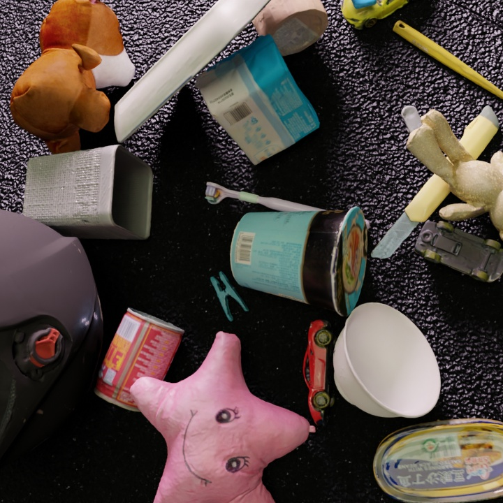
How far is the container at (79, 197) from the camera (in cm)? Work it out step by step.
Edges: (24, 192), (152, 192)
True span ≈ 14.4 cm
Apparent span = 152 − 24 = 128 px
Focal length ≈ 640 px
Distance = focal length × true span ÷ apparent span = 640 × 14.4 ÷ 128 = 72.0 cm
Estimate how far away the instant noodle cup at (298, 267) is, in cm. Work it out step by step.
Edges: (229, 261), (366, 261)
True span ≈ 14.1 cm
Apparent span = 366 − 229 = 137 px
Distance = focal length × true span ÷ apparent span = 640 × 14.1 ÷ 137 = 65.9 cm
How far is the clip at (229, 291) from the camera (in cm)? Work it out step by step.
Edges: (220, 271), (245, 311)
True span ≈ 5.2 cm
Apparent span = √((245 − 220)² + (311 − 271)²) = 47 px
Distance = focal length × true span ÷ apparent span = 640 × 5.2 ÷ 47 = 70.8 cm
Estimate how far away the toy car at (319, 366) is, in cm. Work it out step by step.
Edges: (316, 319), (318, 424)
True span ≈ 10.7 cm
Apparent span = √((318 − 316)² + (424 − 319)²) = 105 px
Distance = focal length × true span ÷ apparent span = 640 × 10.7 ÷ 105 = 65.2 cm
